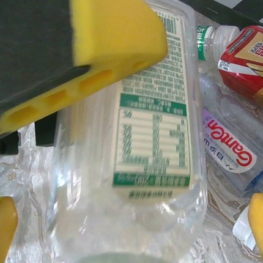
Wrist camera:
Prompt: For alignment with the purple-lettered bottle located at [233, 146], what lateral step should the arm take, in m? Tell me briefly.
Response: I'd say 0.079m to the right.

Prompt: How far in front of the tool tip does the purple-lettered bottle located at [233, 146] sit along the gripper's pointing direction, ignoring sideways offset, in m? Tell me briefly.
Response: I'd say 0.087m.

